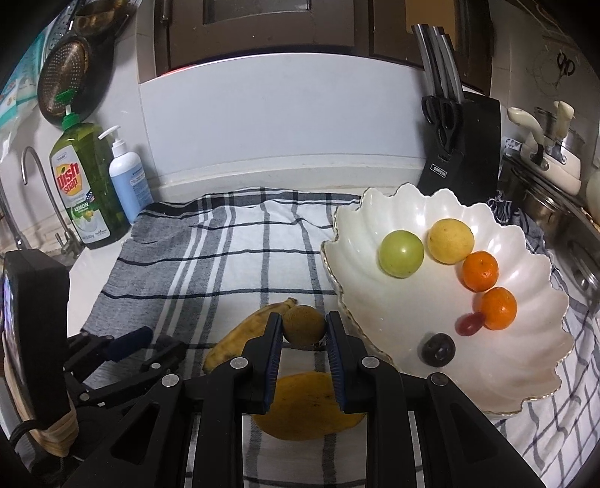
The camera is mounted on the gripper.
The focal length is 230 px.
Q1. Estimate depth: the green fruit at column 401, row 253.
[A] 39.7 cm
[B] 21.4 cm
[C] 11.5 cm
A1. [B]

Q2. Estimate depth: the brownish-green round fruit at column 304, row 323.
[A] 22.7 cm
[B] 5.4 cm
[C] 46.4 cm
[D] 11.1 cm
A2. [D]

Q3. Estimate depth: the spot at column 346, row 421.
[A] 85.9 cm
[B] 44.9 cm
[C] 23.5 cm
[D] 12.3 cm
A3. [D]

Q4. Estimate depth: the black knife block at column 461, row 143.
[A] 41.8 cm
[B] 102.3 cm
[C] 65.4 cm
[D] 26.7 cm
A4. [D]

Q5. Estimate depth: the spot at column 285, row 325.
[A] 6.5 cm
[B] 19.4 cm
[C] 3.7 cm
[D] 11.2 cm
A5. [D]

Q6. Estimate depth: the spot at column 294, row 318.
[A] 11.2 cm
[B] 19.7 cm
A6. [A]

